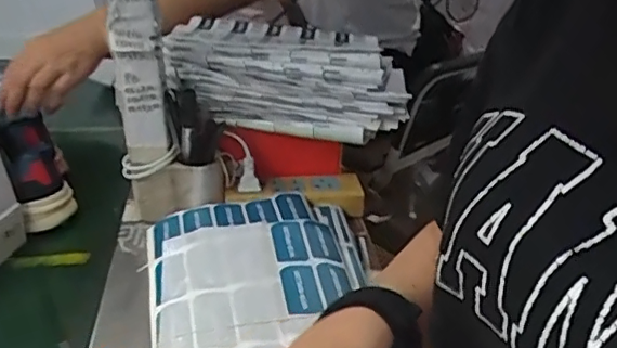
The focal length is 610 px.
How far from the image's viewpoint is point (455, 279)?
0.837ft

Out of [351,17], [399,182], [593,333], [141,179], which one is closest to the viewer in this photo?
[593,333]

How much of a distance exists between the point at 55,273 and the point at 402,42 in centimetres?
79.7

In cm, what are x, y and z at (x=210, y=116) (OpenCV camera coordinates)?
(-10.8, -6.4, 67.8)

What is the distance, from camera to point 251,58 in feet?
2.234

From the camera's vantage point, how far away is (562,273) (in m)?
0.197

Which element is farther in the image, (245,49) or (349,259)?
(245,49)

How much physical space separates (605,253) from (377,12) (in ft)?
3.320

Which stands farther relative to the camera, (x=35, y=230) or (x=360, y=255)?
(x=35, y=230)

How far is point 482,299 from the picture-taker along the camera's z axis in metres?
0.240

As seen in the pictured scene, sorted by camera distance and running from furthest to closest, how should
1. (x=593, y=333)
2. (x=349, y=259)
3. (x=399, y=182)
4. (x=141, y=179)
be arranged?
(x=399, y=182) > (x=141, y=179) > (x=349, y=259) > (x=593, y=333)

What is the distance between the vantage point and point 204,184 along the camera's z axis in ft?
2.121

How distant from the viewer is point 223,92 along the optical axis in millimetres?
652

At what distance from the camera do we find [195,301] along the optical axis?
1.685ft

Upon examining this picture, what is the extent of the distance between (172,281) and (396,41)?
0.788 m

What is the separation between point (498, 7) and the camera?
231.1cm

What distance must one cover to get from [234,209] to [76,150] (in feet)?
1.199

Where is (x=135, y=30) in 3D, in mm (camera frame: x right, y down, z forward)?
(-163, -135, 579)

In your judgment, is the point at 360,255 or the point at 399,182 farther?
the point at 399,182

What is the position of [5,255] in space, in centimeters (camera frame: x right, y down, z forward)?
(-32.2, 8.6, 65.2)

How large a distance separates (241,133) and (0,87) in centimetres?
30.4

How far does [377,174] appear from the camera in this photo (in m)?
1.179

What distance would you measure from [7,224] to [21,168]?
6.7 centimetres
